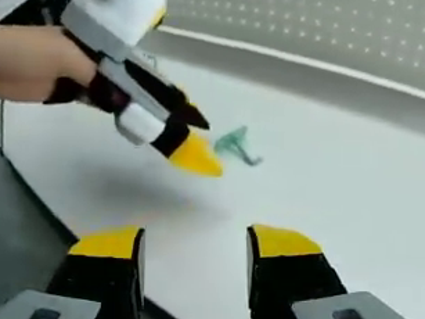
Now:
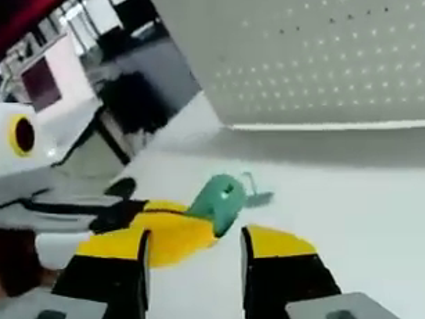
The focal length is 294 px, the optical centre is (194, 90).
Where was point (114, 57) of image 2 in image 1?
out of view
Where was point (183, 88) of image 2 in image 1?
hidden
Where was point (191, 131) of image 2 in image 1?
hidden
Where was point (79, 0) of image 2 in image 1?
out of view
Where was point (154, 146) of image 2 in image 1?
hidden
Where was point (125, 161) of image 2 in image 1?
hidden
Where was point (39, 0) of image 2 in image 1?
out of view
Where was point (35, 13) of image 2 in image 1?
out of view
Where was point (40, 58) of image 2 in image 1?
out of view
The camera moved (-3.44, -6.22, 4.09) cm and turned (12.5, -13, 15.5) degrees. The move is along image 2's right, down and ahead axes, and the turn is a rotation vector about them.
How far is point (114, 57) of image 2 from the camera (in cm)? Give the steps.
Same point in image 1: out of view, so can't triangulate
Depth: about 294.5 cm
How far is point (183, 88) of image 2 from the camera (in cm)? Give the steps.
Same point in image 1: hidden, so can't triangulate
Depth: about 264.8 cm
